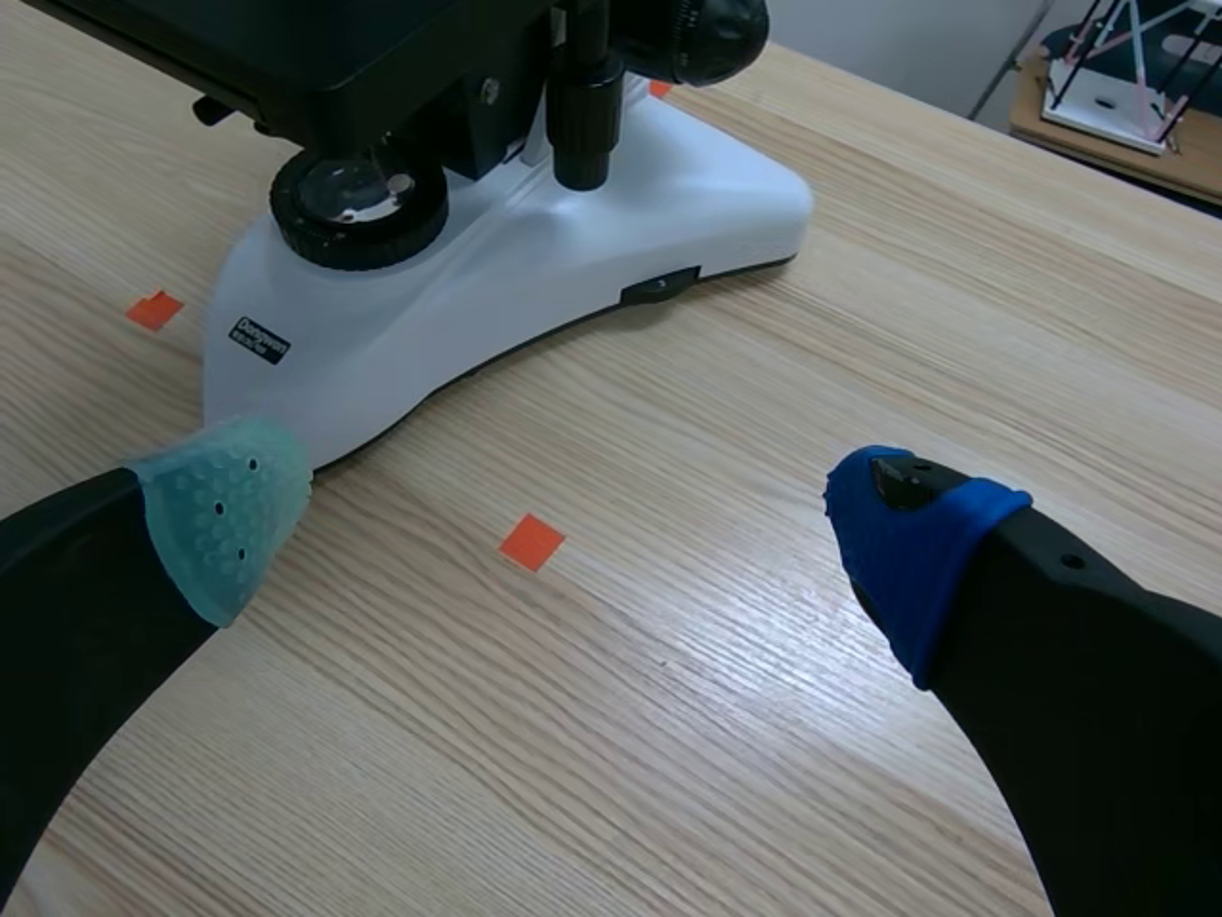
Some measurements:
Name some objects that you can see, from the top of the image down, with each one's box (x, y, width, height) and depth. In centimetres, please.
1. white wire frame stand: [1043, 0, 179, 155], 102.3 cm
2. orange tape square: [126, 290, 57, 41], 34.4 cm
3. orange tape square: [500, 514, 65, 57], 30.1 cm

